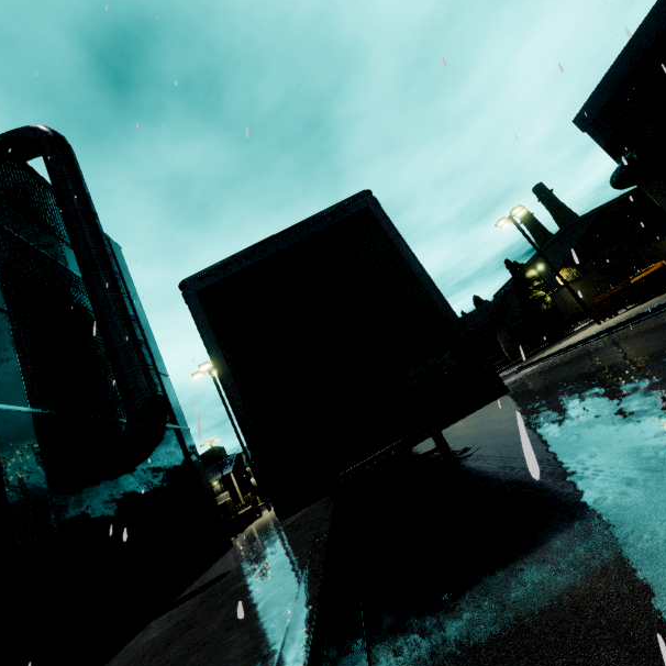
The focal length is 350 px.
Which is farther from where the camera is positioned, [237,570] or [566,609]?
[237,570]

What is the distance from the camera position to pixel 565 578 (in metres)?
2.54

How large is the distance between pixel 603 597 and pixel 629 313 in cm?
2282

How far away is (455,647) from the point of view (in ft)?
8.07

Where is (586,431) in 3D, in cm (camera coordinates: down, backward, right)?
(147, -536, 381)

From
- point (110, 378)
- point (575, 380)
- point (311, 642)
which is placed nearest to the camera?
point (311, 642)

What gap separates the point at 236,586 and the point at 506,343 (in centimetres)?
4253

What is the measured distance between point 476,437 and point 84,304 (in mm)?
13230

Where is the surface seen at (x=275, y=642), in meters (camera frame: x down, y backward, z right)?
(2.92, -3.36, -0.55)

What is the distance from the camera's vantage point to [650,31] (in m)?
15.8

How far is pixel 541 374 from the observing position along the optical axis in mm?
16656

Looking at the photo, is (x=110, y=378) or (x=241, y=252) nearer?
(x=241, y=252)

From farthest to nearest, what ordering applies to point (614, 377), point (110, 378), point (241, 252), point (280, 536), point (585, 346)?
point (585, 346) → point (110, 378) → point (280, 536) → point (614, 377) → point (241, 252)

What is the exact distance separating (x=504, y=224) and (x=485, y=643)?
29647 millimetres

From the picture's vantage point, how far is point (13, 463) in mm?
6364

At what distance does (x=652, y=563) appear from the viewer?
2257 mm

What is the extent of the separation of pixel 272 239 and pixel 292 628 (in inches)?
161

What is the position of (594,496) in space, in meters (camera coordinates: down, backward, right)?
(1.56, -3.42, 2.50)

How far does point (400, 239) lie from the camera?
164 inches

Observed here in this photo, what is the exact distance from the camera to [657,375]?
6.20m

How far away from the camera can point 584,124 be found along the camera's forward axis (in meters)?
20.2

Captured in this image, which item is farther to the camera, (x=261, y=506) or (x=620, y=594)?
(x=261, y=506)

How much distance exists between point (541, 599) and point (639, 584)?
0.61 meters
